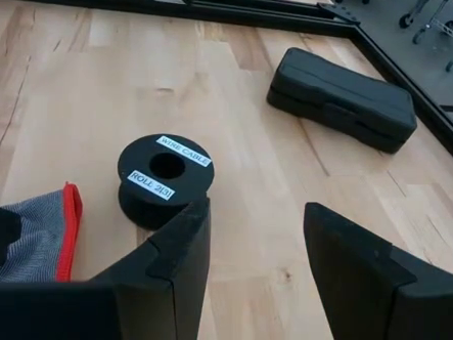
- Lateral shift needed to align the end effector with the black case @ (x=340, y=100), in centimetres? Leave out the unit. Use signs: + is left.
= -10.5
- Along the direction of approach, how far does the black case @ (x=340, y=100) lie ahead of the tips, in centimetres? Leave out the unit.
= 24.7
